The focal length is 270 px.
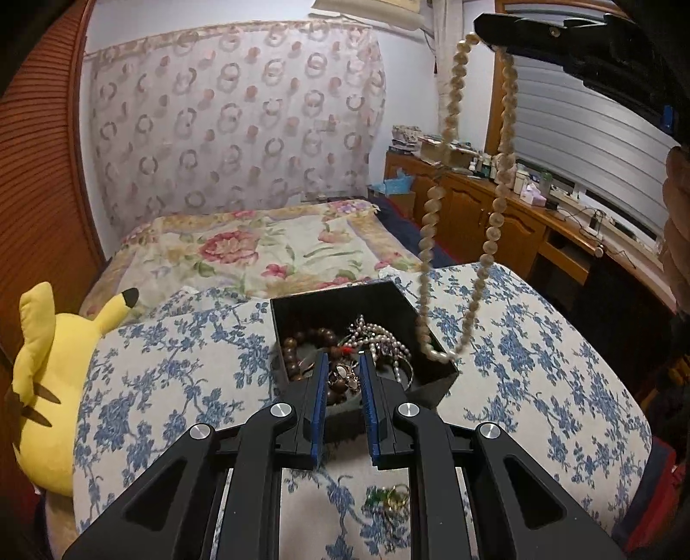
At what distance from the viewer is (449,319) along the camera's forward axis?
1.047ft

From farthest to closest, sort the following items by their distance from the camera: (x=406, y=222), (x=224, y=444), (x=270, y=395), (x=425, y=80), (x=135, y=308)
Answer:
(x=425, y=80) → (x=406, y=222) → (x=135, y=308) → (x=270, y=395) → (x=224, y=444)

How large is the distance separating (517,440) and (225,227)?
127.6 centimetres

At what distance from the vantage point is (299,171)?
1882 mm

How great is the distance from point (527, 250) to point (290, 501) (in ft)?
4.69

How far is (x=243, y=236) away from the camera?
1.07m

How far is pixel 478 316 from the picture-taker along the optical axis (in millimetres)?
327

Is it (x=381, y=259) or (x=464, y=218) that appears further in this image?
(x=464, y=218)

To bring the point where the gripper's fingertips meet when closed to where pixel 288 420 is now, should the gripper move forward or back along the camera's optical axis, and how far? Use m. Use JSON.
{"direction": "back", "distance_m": 0.059}

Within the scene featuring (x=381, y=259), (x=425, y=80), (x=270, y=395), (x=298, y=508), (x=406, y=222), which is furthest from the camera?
(x=425, y=80)

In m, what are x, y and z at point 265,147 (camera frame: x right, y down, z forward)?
(-0.583, -1.066, 1.671)

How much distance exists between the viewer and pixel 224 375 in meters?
0.23

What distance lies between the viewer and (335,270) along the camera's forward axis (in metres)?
0.90

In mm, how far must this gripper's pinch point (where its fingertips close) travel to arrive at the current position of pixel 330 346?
109

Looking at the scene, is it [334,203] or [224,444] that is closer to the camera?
[224,444]

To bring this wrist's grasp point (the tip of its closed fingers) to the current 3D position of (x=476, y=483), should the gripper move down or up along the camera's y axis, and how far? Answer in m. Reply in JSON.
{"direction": "down", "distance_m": 0.019}

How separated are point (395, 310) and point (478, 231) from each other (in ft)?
4.59

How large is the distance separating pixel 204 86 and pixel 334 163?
1.20 meters

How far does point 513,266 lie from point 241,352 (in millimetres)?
1423

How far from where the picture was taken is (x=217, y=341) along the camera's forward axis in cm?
26.6

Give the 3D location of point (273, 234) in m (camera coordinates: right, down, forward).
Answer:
(-0.309, -0.253, 1.099)

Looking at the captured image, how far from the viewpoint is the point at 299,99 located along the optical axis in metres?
1.53

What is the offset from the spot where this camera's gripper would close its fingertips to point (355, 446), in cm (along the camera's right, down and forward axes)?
(0.9, 9.0, 6.1)

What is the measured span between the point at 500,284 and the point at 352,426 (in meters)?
0.35

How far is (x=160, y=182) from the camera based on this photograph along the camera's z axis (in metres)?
1.46

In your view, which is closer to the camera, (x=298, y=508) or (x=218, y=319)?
(x=298, y=508)

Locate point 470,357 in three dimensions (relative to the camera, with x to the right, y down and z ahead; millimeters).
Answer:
(143, 73, 271)
